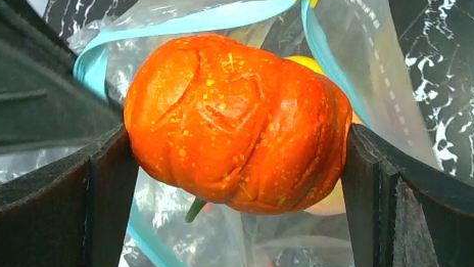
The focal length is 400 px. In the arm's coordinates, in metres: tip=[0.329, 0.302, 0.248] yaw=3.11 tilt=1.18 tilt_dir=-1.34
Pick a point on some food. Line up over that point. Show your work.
Food: at (231, 123)
Where the gripper would land: (243, 130)
Error right in the image ≈ 0.015 m (measured in the arm's xy plane; from this camera angle, the point appears left of the landing spot)
Error up in the image ≈ -0.002 m
Image right, in the arm's axes = (cos(yaw), sin(yaw)) = (cos(3.11), sin(3.11)) = (-1.000, 0.032)
Image up, in the arm's axes = (-sin(yaw), cos(yaw)) = (-0.032, -1.000)
Move = error right * image right + error up * image up = 0.015 * (-1.000, 0.032) + (-0.002) * (-0.032, -1.000) = (-0.015, 0.002) m
New position = tip + move = (0.329, 0.302) + (-0.015, 0.002) = (0.314, 0.304) m
Distance to move = sqrt((-0.015)^2 + 0.002^2) = 0.015 m
Lined up already (within 0.02 m)? 0.015 < 0.02, so yes
